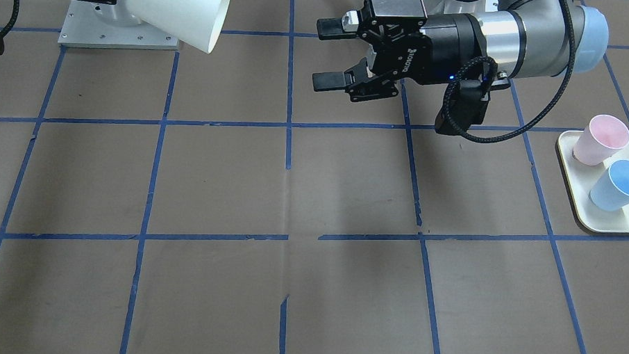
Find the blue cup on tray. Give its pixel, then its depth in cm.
(625, 182), 89.5 cm
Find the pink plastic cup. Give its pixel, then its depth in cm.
(603, 135), 93.9 cm
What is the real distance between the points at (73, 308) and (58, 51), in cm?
57.0
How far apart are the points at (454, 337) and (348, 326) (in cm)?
17.1
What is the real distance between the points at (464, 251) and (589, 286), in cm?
21.8
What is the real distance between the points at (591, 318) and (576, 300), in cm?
3.4
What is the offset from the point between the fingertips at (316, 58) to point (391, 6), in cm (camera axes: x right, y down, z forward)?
7.4, -3.7, -5.6
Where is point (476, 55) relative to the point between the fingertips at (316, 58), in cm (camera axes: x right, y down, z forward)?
17.1, -0.1, -0.8
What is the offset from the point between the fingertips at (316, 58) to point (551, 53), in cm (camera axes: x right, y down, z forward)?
25.4, -0.5, -0.2
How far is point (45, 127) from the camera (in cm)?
94.3
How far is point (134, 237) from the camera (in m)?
0.837
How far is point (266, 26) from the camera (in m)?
1.099
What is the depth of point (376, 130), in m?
0.978
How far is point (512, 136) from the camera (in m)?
0.989
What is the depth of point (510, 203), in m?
0.906
